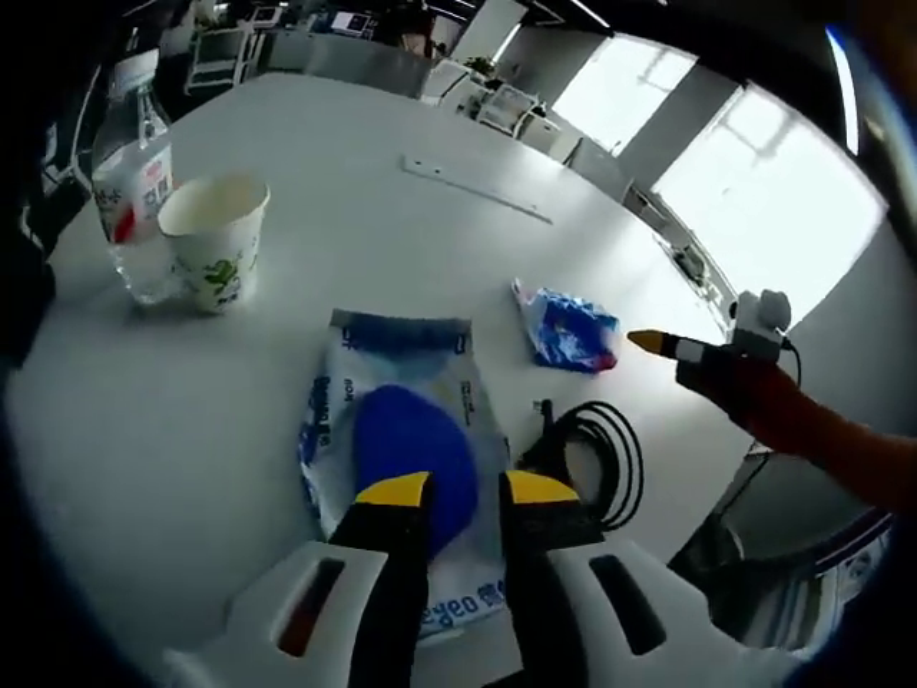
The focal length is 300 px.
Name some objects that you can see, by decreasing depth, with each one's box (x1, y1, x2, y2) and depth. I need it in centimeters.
office chair: [519, 115, 562, 158], 270.9 cm
office chair: [476, 83, 539, 138], 244.0 cm
blue snack wrapper: [512, 280, 619, 373], 31.3 cm
black coiled cable: [519, 400, 645, 532], 25.8 cm
blue snack wrapper: [298, 310, 512, 638], 21.1 cm

